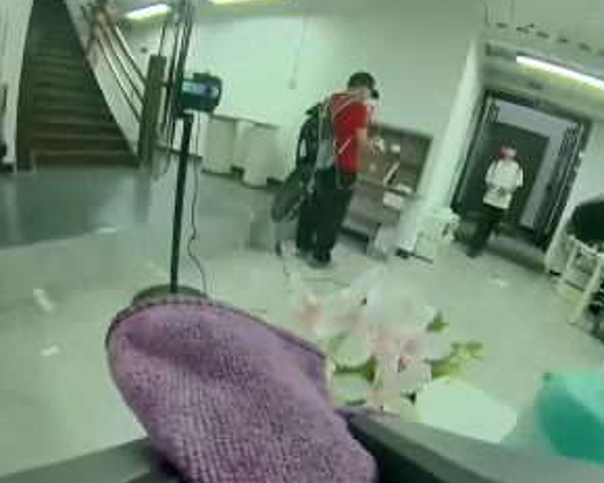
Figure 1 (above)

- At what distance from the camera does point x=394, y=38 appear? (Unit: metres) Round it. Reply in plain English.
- The camera is separated from point x=394, y=38 by 3.0 m.
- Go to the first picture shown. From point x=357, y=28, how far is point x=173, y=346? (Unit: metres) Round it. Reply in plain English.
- Point x=173, y=346 lies at a distance from point x=357, y=28 of about 3.9 m.
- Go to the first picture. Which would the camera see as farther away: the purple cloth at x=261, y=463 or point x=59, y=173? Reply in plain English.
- As for the purple cloth at x=261, y=463 and point x=59, y=173, the farther away is point x=59, y=173.
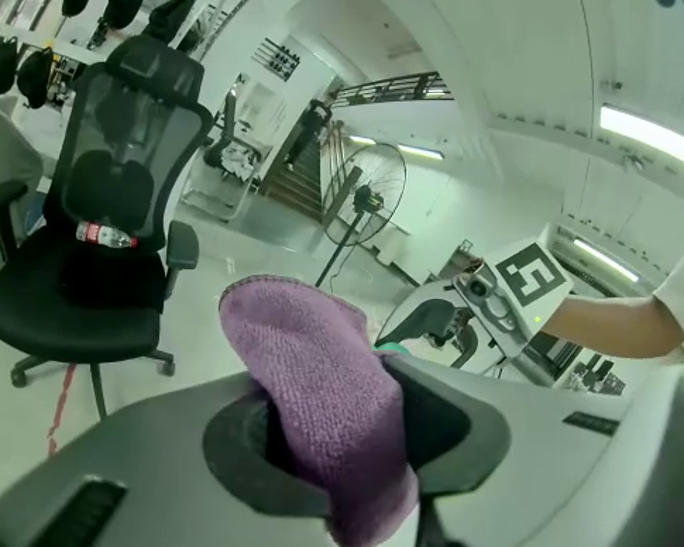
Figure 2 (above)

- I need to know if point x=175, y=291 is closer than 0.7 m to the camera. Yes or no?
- No
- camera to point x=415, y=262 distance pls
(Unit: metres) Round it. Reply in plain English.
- Point x=415, y=262 is at a depth of 3.8 m.
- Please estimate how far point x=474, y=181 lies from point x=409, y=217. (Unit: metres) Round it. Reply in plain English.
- Going straight from point x=474, y=181 to point x=409, y=217 covers 1.4 m.
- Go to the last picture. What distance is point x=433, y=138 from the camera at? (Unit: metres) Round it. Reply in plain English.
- The depth of point x=433, y=138 is 3.4 m.
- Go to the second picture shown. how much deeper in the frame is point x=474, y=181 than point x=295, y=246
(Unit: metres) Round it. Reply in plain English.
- The distance from the camera to point x=474, y=181 exceeds that to point x=295, y=246 by 1.0 m.
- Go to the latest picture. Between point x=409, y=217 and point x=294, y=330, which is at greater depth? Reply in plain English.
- Between point x=409, y=217 and point x=294, y=330, the greater distance from the camera belongs to point x=409, y=217.
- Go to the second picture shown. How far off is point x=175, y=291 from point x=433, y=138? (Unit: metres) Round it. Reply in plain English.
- The distance separating point x=433, y=138 and point x=175, y=291 is roughly 4.5 m.
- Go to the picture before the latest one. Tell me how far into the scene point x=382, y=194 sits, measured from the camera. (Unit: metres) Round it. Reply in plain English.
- The estimated depth of point x=382, y=194 from the camera is 3.0 m.
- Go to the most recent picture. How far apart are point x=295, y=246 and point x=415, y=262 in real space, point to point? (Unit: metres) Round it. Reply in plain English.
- The distance of point x=295, y=246 from point x=415, y=262 is about 2.4 m.
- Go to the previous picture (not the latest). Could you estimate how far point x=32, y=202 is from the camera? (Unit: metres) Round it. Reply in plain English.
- Point x=32, y=202 appears at a camera distance of 1.7 m.
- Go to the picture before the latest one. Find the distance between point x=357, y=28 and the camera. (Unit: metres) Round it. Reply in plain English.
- Point x=357, y=28 is at a depth of 3.1 m.
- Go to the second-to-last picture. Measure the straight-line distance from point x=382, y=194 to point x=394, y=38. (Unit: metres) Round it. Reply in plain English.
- In the real scene, point x=382, y=194 and point x=394, y=38 are separated by 1.7 m, point to point.
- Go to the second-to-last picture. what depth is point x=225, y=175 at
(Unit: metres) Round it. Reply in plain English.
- Measured from the camera, point x=225, y=175 is 4.0 m away.
